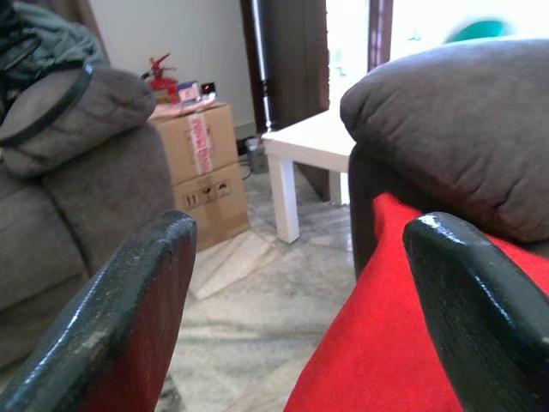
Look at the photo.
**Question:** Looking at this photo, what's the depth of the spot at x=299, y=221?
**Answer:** 1.203 m

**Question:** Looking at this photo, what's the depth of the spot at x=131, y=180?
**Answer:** 0.719 m

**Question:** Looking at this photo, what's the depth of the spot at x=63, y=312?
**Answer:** 0.058 m

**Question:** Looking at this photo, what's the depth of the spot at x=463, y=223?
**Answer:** 0.087 m

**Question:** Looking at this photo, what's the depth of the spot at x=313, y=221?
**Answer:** 1.189 m

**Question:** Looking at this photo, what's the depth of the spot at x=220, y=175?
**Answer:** 1.061 m

